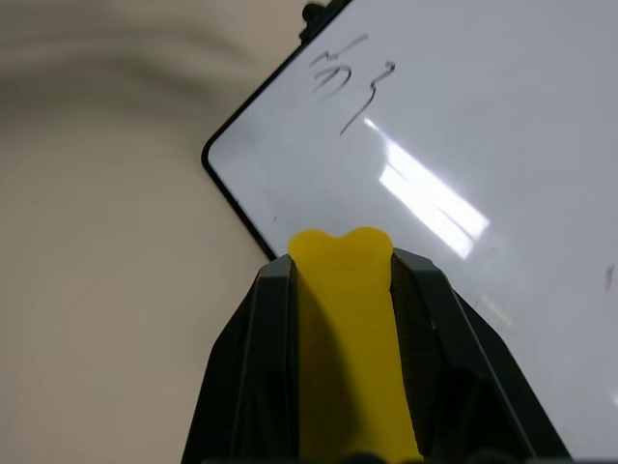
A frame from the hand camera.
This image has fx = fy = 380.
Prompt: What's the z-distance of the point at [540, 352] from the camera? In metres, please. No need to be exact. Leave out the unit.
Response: 0.12

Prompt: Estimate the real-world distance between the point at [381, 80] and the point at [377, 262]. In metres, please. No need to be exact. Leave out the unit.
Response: 0.11

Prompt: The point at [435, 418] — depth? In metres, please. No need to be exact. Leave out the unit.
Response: 0.07

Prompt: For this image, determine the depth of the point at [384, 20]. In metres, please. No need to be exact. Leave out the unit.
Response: 0.19

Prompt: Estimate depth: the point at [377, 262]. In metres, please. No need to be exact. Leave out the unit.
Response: 0.10

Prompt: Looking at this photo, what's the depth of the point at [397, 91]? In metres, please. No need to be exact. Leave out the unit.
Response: 0.17

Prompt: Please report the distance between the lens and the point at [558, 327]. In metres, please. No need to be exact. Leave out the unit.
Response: 0.12

